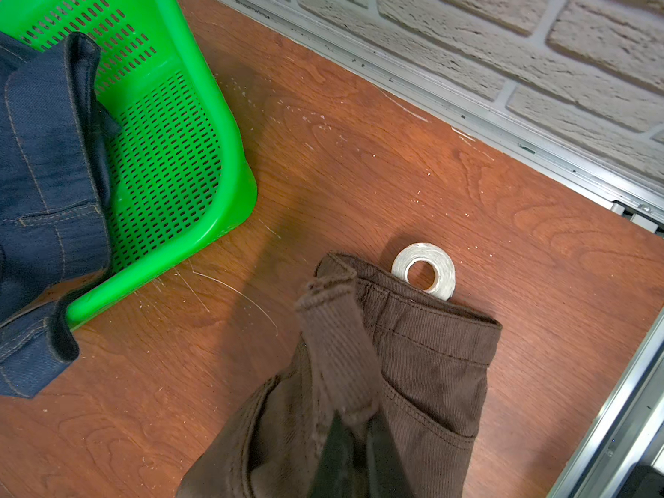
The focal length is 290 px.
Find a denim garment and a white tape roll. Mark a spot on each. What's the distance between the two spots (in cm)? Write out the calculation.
Denim garment: at (37, 122), depth ≈ 22.6 cm
White tape roll: at (419, 252), depth ≈ 24.7 cm
Difference across the image ≈ 32.0 cm
Depth difference = 24.7 − 22.6 = 2.1 cm
Total distance = √(difference across the image² + depth difference²) = √(32.0² + 2.1²) = 32.1 cm
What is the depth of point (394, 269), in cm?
25.0
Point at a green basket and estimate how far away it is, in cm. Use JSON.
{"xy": [185, 191], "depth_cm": 30.6}
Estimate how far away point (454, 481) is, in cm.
23.7
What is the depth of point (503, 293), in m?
0.258
